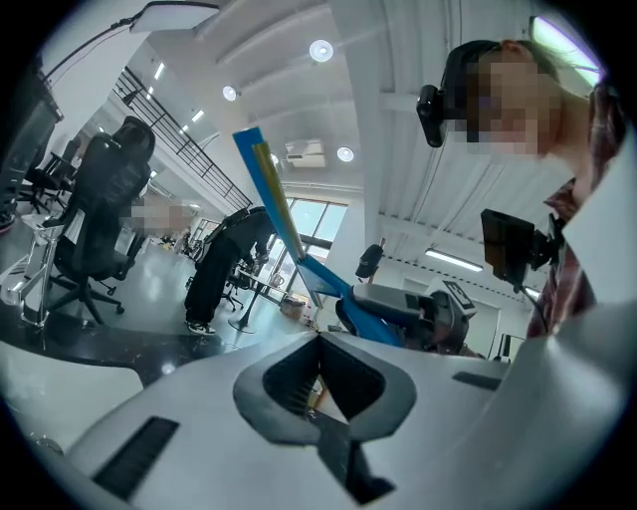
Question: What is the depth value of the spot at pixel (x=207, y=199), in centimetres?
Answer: 500.3 centimetres

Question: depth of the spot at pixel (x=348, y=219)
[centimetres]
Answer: 494.6 centimetres

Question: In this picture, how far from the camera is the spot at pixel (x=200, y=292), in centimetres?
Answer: 116.7 centimetres

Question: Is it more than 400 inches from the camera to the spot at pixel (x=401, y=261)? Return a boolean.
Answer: false

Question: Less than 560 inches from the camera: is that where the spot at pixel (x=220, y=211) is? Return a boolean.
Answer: true

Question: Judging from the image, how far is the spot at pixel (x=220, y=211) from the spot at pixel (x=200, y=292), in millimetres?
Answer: 5885 millimetres

